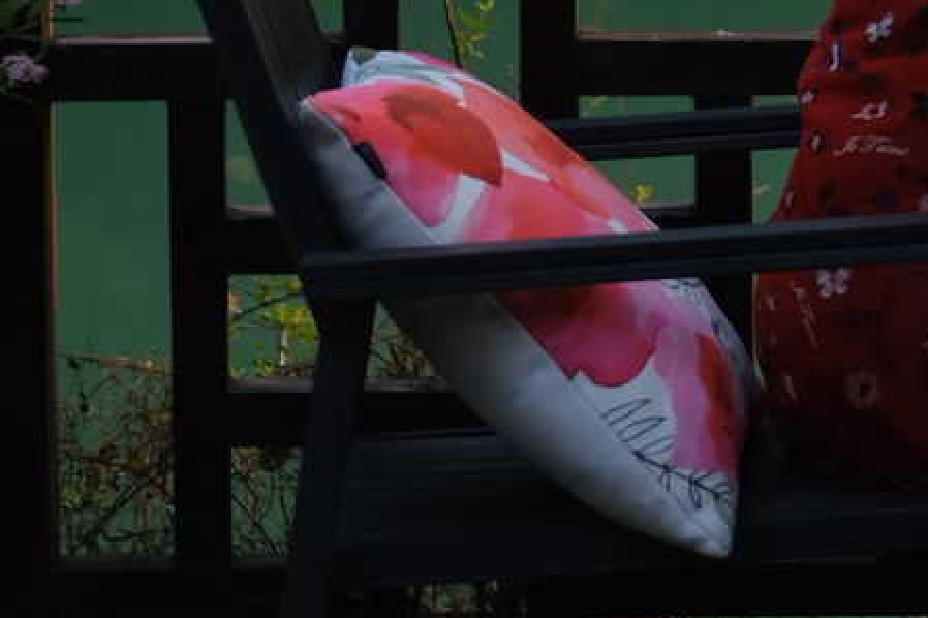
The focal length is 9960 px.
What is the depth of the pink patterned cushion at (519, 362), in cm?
657.5
